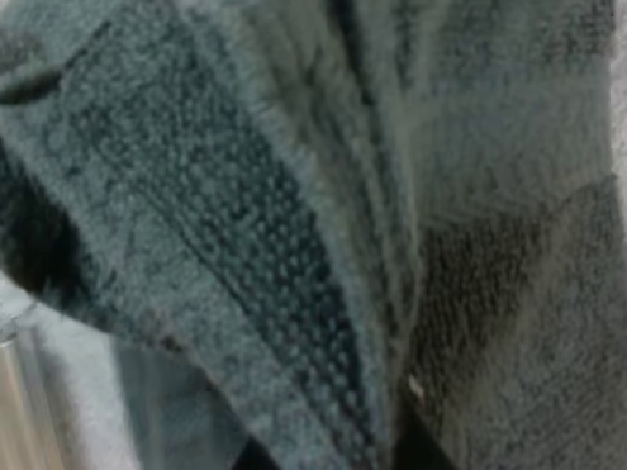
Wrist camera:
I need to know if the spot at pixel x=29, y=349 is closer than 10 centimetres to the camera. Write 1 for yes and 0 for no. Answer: 0
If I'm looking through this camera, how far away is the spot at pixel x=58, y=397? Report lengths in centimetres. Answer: 22.9 centimetres
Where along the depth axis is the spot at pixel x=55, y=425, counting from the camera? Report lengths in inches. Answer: 9.1 inches
